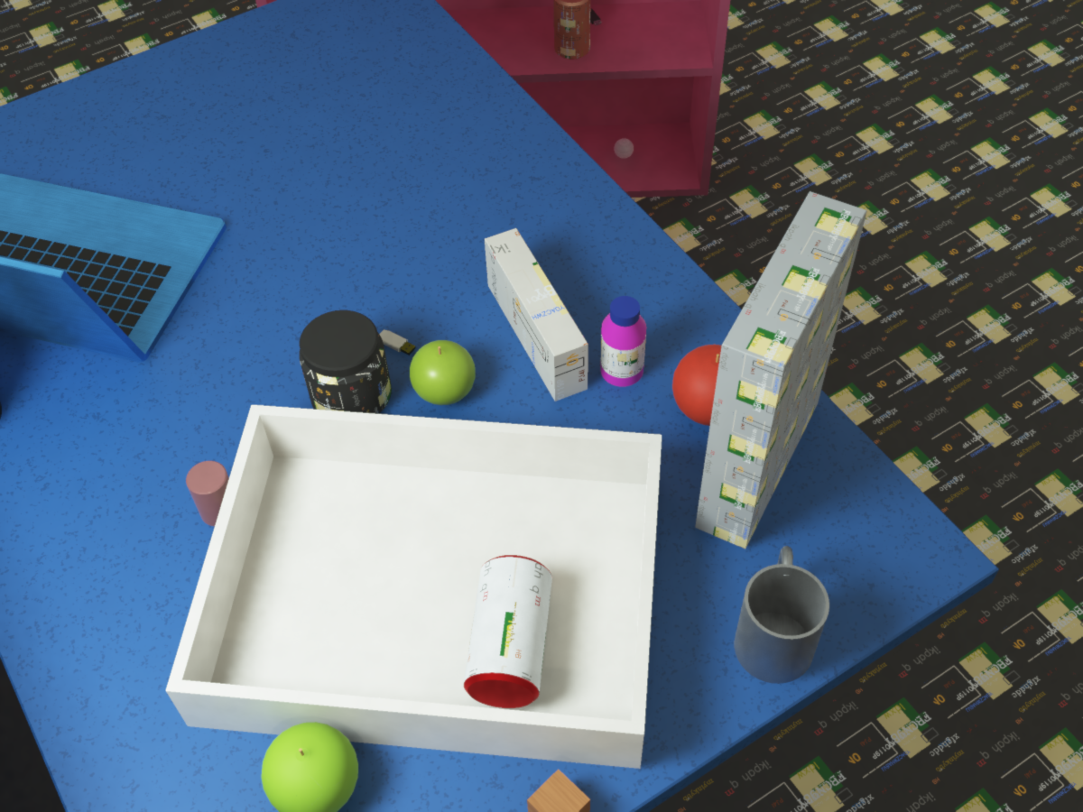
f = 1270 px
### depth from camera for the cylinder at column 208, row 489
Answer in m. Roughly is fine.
1.2 m

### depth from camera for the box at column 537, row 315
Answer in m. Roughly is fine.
1.3 m

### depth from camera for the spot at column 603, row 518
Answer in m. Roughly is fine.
1.2 m

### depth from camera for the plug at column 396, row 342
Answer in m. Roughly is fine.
1.4 m

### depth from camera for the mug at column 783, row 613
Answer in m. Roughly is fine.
1.2 m

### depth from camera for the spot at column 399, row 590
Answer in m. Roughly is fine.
1.2 m

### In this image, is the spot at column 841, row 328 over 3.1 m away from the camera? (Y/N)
N

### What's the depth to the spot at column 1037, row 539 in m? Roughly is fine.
2.1 m

